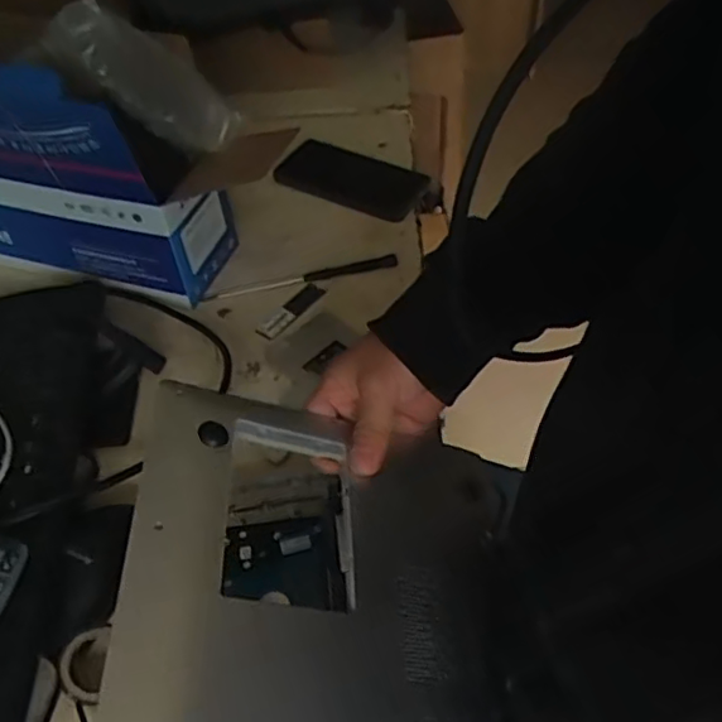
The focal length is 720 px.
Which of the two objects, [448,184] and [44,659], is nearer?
[44,659]

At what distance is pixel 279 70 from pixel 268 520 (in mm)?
485

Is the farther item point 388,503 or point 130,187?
point 130,187

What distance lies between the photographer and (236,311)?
0.641 meters

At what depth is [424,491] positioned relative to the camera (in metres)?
0.479

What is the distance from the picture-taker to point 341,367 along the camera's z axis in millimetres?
467

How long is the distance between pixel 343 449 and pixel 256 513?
9.8cm

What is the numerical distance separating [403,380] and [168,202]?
24.3 cm

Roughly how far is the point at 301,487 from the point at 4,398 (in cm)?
23.1

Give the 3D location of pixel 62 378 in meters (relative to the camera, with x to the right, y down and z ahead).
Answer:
(-0.234, 0.013, 0.563)

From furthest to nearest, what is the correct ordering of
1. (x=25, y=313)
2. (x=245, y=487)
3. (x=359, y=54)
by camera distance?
(x=359, y=54) → (x=25, y=313) → (x=245, y=487)

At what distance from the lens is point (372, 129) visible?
31.44 inches

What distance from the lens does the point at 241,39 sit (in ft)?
2.280

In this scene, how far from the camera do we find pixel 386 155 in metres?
0.784

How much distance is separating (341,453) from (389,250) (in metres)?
0.293

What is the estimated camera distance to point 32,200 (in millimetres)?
572

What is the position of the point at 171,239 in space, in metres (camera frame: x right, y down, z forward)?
(-0.153, -0.098, 0.580)

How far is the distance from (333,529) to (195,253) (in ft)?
0.893

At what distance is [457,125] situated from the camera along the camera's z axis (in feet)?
4.484

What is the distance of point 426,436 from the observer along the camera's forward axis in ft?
1.618

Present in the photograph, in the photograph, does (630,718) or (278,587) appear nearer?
(630,718)

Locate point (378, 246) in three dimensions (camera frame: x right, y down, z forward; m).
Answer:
(0.016, -0.110, 0.695)

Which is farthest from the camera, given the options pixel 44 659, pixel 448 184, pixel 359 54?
pixel 448 184
